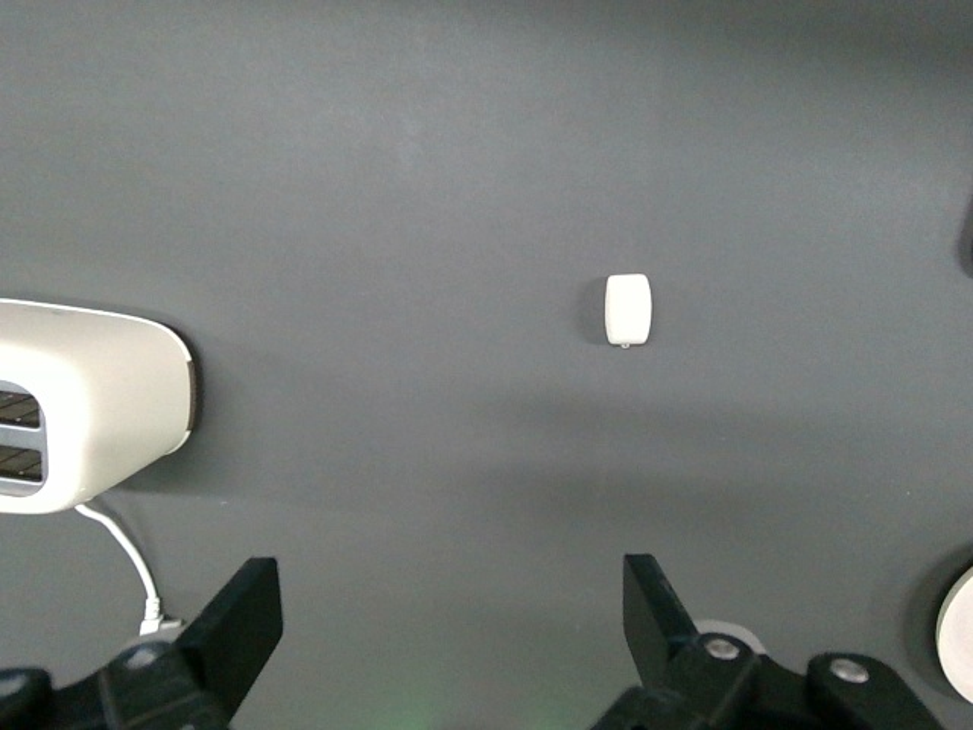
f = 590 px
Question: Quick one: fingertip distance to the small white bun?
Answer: 39.0 centimeters.

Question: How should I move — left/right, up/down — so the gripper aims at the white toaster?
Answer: 28.0 centimeters to the left, 2.2 centimeters up.

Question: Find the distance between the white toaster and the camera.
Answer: 41.6 centimeters.

